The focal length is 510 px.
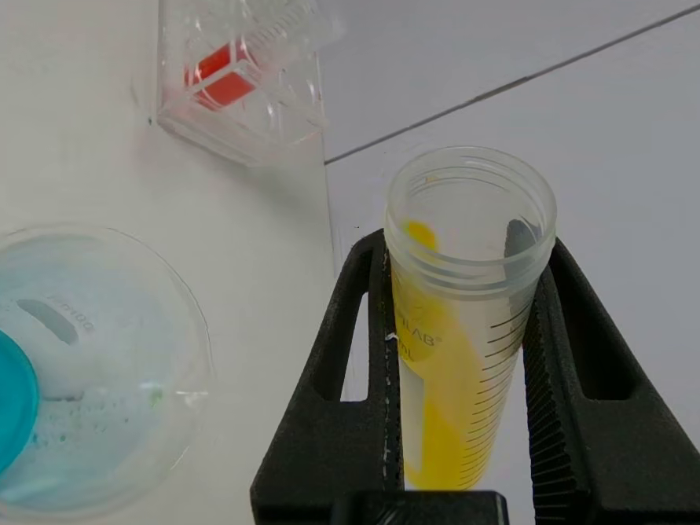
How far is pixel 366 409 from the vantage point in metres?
0.082

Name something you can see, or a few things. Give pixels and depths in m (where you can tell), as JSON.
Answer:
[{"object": "beaker", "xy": [149, 331]}, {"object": "tube", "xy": [456, 346], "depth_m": 0.107}]

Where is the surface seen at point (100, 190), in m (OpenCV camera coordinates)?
(-0.130, -0.038, 0.286)

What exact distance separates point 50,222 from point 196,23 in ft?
0.586

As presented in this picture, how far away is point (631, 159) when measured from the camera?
32.0 centimetres

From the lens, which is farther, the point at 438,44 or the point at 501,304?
the point at 438,44

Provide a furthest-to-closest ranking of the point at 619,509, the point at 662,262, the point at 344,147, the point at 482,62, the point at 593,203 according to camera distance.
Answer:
the point at 344,147 > the point at 482,62 > the point at 593,203 > the point at 662,262 > the point at 619,509

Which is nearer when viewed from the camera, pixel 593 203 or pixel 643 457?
pixel 643 457

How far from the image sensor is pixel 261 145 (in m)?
0.374

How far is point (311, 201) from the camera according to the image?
1.480ft

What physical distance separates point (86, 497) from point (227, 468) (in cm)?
8.1

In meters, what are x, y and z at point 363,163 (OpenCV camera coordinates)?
(0.013, -0.087, 0.454)

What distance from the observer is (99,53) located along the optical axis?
1.012ft

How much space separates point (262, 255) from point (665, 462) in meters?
0.332

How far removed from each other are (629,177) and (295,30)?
233 mm

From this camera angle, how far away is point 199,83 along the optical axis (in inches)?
12.50

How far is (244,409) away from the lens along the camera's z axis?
32.6 centimetres

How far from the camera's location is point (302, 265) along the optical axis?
417mm
